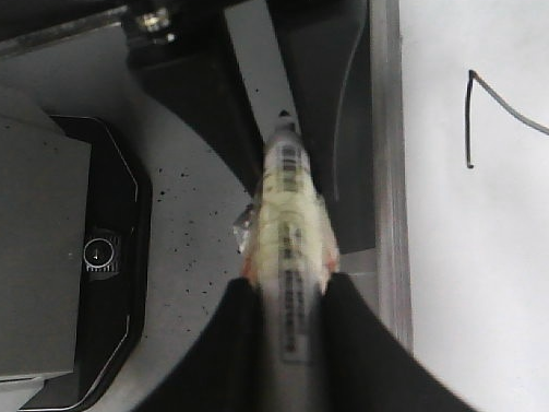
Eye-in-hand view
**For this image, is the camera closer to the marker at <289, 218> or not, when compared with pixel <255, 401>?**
No.

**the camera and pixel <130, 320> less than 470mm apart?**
No.

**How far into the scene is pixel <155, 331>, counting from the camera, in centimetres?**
109.4cm.

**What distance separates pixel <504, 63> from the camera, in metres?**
0.267m.

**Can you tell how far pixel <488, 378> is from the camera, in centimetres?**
26.1cm.

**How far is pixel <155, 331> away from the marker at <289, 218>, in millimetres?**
1025mm.

